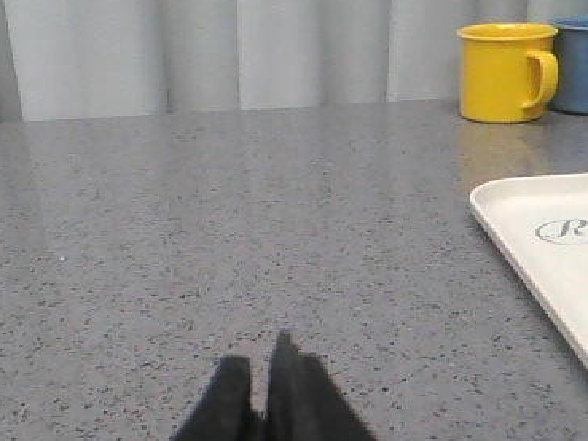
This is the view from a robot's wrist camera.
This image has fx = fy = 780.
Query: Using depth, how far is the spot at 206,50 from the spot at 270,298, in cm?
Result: 39.7 centimeters
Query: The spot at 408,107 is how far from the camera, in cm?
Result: 69.3 centimeters
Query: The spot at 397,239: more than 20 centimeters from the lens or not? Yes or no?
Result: yes
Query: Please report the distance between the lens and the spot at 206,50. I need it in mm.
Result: 697 millimeters
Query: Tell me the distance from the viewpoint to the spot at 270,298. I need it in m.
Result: 0.353 meters
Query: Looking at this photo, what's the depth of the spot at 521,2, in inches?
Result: 27.7 inches
